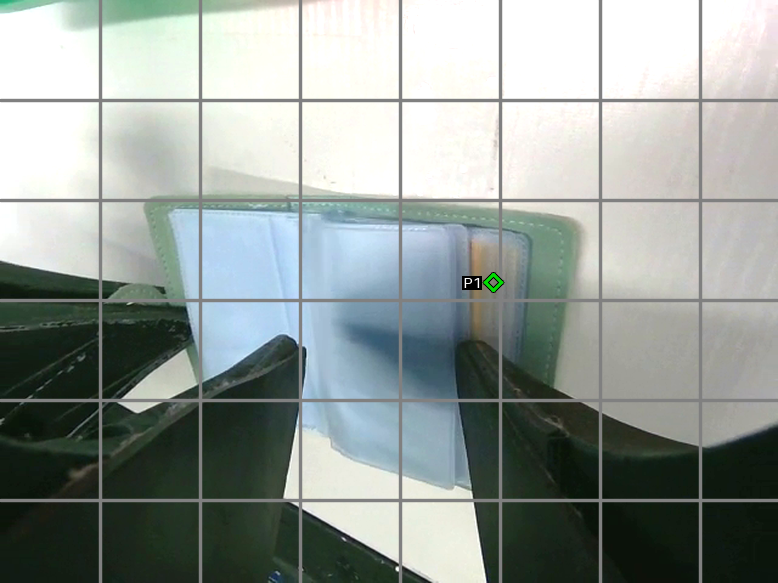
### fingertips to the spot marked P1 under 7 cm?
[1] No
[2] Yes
2

